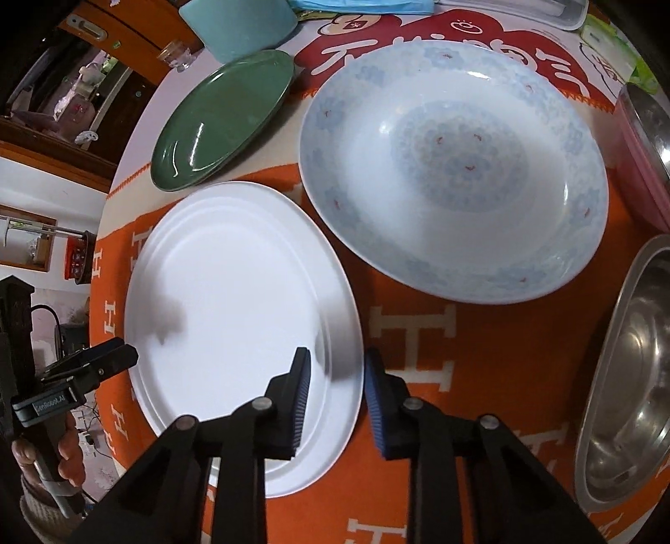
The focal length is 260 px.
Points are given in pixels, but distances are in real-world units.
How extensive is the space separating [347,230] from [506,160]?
0.345 feet

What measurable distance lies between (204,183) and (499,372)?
0.252m

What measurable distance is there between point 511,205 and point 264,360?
16.8 cm

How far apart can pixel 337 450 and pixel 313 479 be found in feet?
0.093

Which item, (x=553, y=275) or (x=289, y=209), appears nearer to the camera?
(x=553, y=275)

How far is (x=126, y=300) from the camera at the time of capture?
0.601ft

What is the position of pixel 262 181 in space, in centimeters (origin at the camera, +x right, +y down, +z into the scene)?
(-5.2, -7.5, 16.5)

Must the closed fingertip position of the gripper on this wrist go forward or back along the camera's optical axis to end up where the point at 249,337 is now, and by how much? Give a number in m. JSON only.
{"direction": "forward", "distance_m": 0.022}

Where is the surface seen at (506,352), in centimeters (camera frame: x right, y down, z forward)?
(8.9, 3.3, 10.9)

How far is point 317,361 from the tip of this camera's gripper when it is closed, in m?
0.012

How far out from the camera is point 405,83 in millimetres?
126

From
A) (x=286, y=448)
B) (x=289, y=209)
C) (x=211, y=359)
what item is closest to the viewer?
(x=286, y=448)

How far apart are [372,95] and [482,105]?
0.074 m

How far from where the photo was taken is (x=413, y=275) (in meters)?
0.102

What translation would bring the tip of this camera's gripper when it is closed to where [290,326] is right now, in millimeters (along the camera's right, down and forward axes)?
(-27, -15, 12)

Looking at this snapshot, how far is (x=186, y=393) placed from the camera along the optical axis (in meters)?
0.167

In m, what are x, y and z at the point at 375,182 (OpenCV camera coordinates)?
(0.021, -0.057, 0.130)

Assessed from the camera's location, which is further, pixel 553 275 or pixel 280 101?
pixel 280 101

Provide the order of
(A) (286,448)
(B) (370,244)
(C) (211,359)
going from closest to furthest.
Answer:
(A) (286,448) → (B) (370,244) → (C) (211,359)

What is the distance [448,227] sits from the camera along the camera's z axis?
0.389 feet

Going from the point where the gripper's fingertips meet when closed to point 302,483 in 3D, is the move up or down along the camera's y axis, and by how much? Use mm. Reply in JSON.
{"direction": "down", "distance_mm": 78}

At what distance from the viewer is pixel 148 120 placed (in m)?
0.273

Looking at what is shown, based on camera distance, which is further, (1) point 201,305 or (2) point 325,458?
(1) point 201,305

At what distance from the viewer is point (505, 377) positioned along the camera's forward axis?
108 millimetres

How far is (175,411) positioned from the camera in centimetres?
17.1

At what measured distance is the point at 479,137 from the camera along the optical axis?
116mm

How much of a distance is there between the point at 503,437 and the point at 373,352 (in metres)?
0.069
